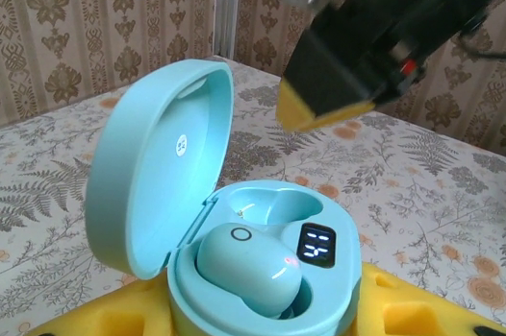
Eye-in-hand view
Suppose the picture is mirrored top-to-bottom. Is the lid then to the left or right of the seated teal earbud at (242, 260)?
Left
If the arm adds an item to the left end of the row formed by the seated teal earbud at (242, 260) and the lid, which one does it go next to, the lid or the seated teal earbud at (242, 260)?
The lid
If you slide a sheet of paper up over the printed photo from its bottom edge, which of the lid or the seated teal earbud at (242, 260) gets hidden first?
The seated teal earbud
